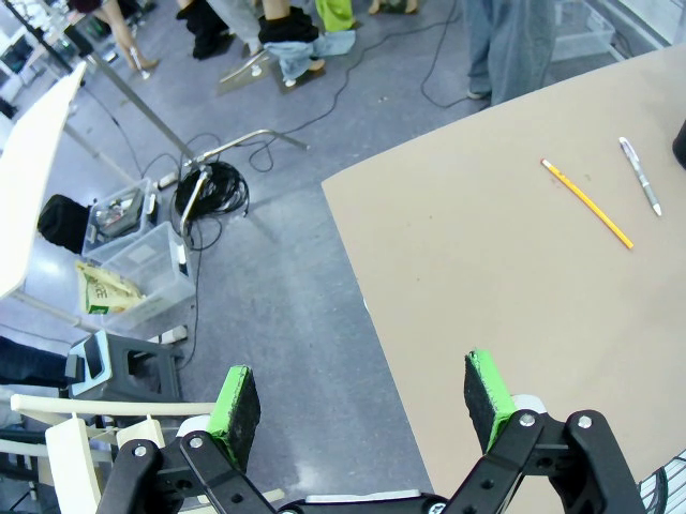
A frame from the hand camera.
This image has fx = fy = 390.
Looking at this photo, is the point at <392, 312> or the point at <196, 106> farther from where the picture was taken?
The farther one is the point at <196, 106>.
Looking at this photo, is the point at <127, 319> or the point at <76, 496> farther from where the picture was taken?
The farther one is the point at <127, 319>.
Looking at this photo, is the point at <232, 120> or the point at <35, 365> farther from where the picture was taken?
The farther one is the point at <232, 120>.
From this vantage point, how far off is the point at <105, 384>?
That's 1.16 metres.
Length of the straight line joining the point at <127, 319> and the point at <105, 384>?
0.64 metres
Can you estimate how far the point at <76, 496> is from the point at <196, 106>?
2.35 metres or so.
